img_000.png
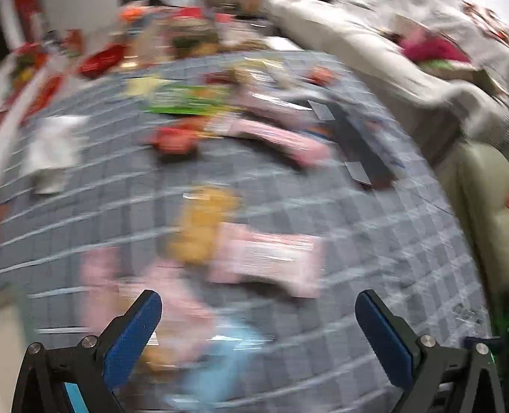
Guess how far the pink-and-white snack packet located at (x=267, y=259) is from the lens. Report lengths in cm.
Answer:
20.8
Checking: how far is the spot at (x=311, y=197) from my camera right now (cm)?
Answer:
24.0
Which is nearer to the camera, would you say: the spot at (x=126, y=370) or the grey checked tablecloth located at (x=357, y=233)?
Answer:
spot at (x=126, y=370)
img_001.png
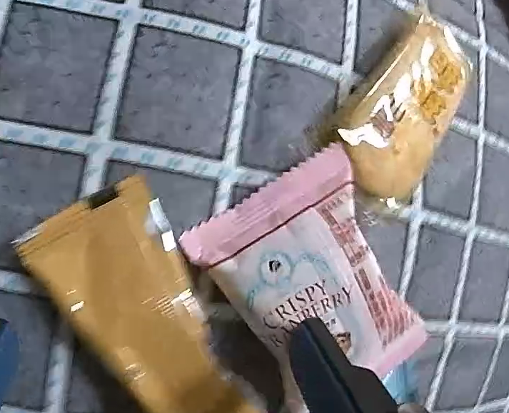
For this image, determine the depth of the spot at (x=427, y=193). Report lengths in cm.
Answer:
16.8
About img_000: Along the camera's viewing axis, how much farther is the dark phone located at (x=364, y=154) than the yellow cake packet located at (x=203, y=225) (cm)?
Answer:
5.5
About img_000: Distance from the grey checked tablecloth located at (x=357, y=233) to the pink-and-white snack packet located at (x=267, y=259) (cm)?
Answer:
9.9
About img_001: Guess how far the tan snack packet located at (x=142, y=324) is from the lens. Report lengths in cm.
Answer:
11.8
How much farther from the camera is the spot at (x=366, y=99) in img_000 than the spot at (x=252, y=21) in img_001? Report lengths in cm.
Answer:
19.3
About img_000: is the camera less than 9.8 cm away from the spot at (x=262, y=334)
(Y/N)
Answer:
N
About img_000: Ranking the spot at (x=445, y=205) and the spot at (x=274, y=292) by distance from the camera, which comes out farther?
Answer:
spot at (x=445, y=205)
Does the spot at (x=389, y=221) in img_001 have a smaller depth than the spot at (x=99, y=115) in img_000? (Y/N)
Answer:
Y
